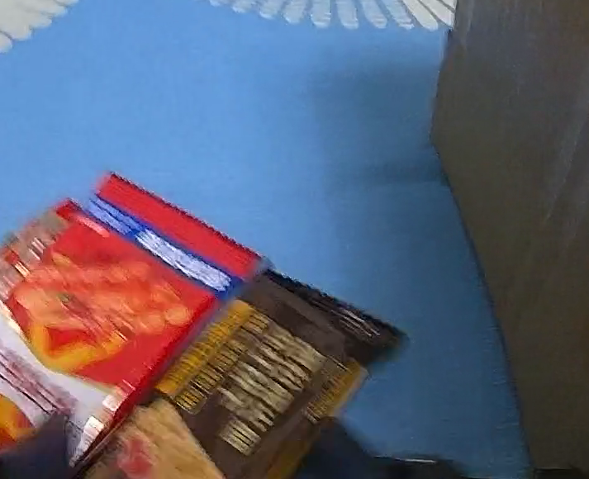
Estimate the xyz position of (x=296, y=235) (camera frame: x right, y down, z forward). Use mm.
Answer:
(1, -1, 217)

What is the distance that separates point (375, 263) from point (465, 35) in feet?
0.282

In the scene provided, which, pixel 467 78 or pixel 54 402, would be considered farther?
pixel 467 78

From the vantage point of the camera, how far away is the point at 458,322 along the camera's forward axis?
0.195 metres

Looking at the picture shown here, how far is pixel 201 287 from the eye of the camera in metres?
0.192

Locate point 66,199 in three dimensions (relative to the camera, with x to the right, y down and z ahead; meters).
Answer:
(-0.083, -0.015, 0.213)

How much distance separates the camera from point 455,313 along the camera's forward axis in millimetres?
197

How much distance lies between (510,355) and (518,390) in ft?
0.040

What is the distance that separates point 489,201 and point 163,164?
0.414 ft

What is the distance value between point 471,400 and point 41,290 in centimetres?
13.8

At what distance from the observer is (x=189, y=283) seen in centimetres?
19.2

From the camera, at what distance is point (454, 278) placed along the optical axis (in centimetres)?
20.6

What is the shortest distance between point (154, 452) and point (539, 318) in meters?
0.111

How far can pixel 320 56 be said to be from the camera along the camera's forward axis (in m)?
0.292

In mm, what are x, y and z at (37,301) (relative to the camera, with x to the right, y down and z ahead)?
(-80, 19, 180)

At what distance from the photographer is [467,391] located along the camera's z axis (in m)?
0.178

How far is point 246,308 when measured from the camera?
18.3cm

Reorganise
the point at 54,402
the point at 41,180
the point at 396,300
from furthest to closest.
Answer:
the point at 41,180 > the point at 396,300 > the point at 54,402

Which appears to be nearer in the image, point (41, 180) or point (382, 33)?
point (41, 180)

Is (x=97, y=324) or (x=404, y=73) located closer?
(x=97, y=324)

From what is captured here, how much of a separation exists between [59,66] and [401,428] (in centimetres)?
24.3

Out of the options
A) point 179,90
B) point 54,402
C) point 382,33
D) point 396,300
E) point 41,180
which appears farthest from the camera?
point 382,33

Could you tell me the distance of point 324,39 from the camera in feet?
0.989
